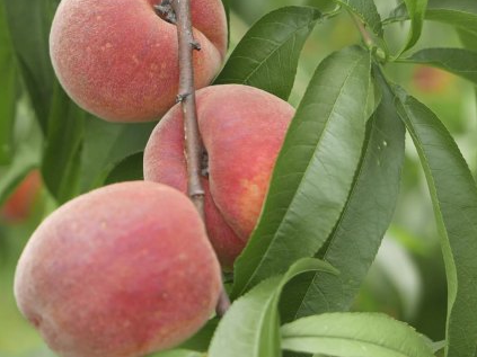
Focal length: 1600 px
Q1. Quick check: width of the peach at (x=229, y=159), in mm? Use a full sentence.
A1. The span of the peach at (x=229, y=159) from edge to edge is 69 millimetres.

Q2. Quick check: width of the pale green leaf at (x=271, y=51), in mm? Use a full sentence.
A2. The span of the pale green leaf at (x=271, y=51) from edge to edge is 27 millimetres.

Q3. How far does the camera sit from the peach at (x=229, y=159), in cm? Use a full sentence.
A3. Seen from the camera, the peach at (x=229, y=159) lies at a depth of 60.7 centimetres.

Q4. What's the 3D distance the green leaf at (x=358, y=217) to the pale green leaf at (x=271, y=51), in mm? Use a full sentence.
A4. The distance of the green leaf at (x=358, y=217) from the pale green leaf at (x=271, y=51) is about 85 millimetres.

